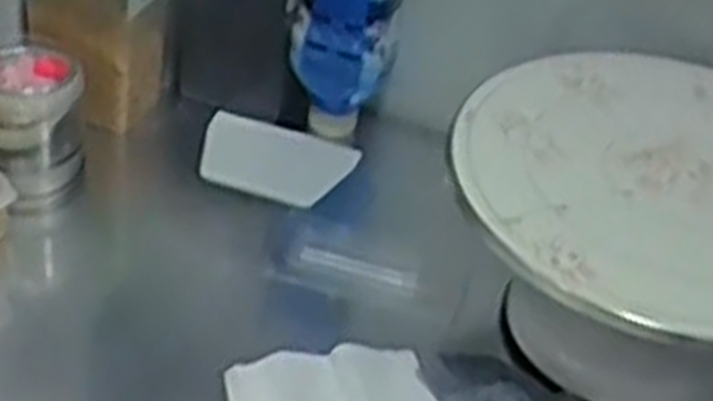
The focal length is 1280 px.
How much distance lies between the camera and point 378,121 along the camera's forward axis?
1181 mm

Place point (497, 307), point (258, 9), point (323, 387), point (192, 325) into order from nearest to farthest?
point (323, 387) < point (497, 307) < point (258, 9) < point (192, 325)

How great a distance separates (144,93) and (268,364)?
32.2cm

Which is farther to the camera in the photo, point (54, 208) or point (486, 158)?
point (54, 208)

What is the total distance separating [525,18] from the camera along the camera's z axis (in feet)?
3.853

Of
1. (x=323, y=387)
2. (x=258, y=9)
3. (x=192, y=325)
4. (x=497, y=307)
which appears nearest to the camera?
(x=323, y=387)

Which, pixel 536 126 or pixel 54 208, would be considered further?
pixel 54 208

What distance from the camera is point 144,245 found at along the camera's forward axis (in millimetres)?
1197

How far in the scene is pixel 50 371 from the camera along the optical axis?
1.347 meters

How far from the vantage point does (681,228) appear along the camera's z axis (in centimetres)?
82.2

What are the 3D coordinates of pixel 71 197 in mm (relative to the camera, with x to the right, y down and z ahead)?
(-231, -2, 1029)

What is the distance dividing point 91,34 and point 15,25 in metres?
0.063

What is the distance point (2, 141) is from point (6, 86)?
0.042 metres

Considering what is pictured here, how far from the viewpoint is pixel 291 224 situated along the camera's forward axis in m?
1.045

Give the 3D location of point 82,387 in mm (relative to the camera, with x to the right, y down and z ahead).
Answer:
(-291, 199, 1351)

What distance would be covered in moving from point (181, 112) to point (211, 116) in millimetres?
31

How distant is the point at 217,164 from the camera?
108.5 centimetres

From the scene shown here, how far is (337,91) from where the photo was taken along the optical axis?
108.0 cm

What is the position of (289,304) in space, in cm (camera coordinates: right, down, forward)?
(-5.9, 9.2, 113.7)

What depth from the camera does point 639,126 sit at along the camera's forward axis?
3.031 feet

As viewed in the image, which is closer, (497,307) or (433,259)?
(497,307)

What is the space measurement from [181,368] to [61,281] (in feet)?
0.830

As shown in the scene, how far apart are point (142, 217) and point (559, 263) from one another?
1.637 feet
